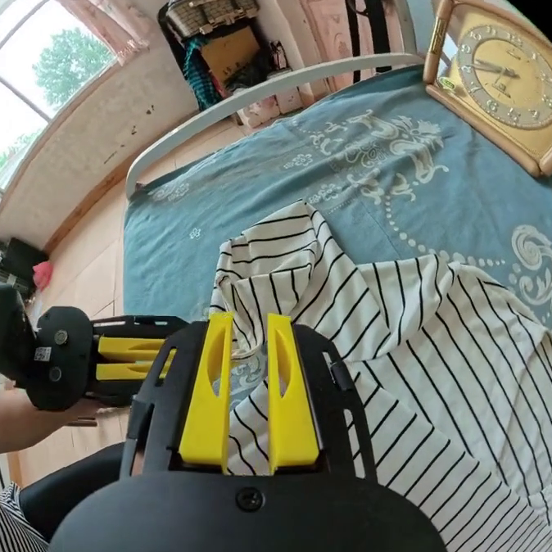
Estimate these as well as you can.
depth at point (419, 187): 13.5 inches
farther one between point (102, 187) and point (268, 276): point (102, 187)
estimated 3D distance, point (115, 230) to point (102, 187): 46.4 inches
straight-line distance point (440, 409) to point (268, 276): 10.7 inches
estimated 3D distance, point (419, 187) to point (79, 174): 135.9 inches
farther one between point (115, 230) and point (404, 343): point (115, 230)
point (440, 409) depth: 7.7 inches
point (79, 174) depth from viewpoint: 83.9 inches
